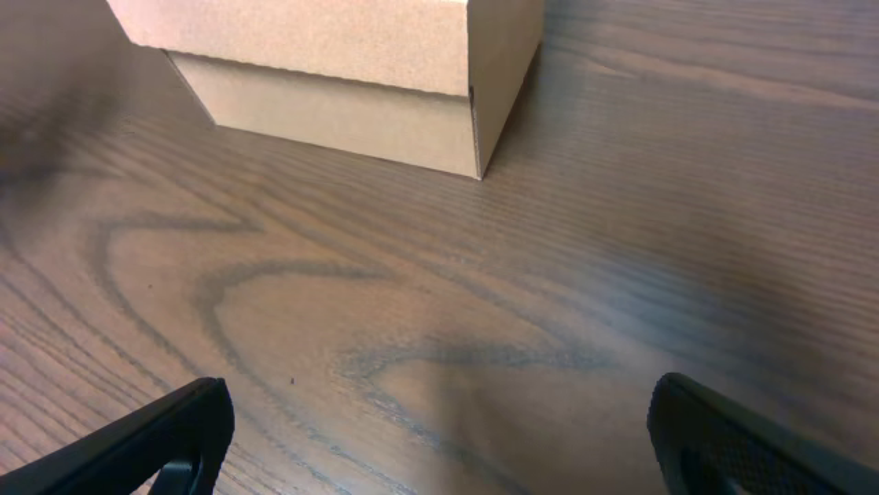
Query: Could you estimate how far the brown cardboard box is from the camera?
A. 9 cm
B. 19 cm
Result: B
